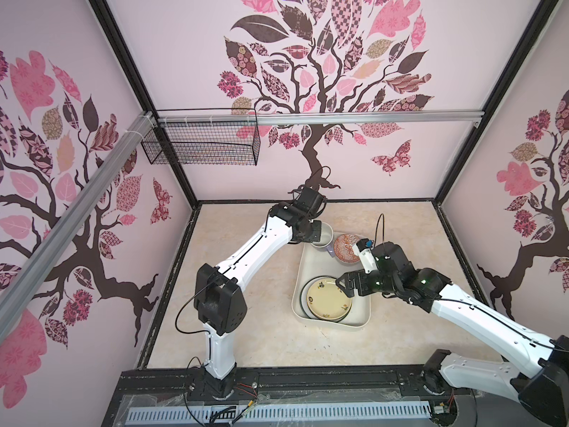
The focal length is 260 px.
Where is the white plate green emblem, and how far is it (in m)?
(304, 290), 0.917 m
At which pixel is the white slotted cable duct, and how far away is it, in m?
(415, 408), 0.723 m
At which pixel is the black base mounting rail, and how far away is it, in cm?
(183, 386), 75.8 cm
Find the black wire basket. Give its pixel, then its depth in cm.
(166, 143), 98.3 cm
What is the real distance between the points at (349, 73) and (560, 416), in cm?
94.2
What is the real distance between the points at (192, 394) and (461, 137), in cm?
131.4
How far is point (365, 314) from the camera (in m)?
0.879
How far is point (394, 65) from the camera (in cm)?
82.6
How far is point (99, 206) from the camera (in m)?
0.704
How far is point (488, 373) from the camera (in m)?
0.531
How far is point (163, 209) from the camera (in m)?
1.020
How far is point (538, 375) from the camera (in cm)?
39.6
